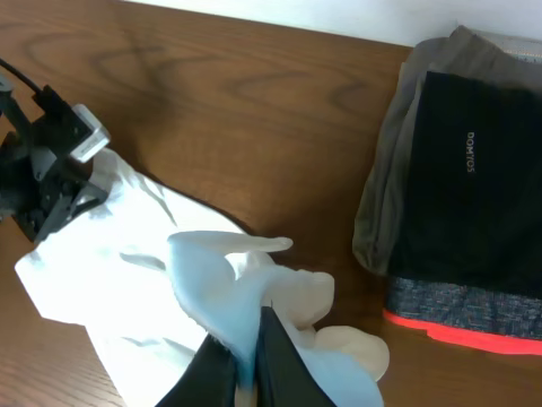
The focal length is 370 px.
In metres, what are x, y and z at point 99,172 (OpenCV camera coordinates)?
(-0.206, -0.037, 0.429)

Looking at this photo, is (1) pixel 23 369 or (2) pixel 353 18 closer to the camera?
(1) pixel 23 369

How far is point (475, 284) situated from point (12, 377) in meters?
0.49

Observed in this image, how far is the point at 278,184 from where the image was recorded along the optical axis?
43.9 centimetres

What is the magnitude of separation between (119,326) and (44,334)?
89 mm

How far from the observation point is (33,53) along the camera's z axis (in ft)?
1.63

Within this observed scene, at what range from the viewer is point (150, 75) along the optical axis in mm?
481

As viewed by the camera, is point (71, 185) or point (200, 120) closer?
point (71, 185)

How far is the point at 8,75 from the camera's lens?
1.600 ft

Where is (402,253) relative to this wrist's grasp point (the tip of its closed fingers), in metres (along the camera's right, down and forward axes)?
(0.129, 0.012, 0.255)

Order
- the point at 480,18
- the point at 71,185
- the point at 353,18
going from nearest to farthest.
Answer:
the point at 71,185
the point at 480,18
the point at 353,18

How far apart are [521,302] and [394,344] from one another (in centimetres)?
12.3

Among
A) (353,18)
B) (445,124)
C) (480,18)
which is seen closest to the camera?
(445,124)

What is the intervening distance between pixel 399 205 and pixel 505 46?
216mm

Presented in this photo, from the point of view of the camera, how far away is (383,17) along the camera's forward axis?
17.46 inches

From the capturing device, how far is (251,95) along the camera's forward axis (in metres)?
0.47

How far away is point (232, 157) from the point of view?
1.474ft

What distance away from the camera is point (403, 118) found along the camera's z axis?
0.40 meters

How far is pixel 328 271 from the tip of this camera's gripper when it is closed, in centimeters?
32.8

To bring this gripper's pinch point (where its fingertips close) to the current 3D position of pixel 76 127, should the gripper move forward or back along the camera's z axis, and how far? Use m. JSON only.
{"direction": "forward", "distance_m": 0.228}

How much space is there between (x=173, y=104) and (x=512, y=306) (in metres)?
0.43

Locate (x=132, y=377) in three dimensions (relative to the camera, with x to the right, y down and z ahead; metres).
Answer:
(-0.149, 0.187, 0.385)

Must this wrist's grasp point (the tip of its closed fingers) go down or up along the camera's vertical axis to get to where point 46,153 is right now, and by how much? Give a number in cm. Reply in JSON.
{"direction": "up", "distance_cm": 8.0}

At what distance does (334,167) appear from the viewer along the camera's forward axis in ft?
1.45

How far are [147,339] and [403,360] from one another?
0.28m

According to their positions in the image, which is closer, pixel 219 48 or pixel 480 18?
pixel 480 18

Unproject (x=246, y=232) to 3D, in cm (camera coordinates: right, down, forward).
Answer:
(-2.9, 3.3, 42.6)
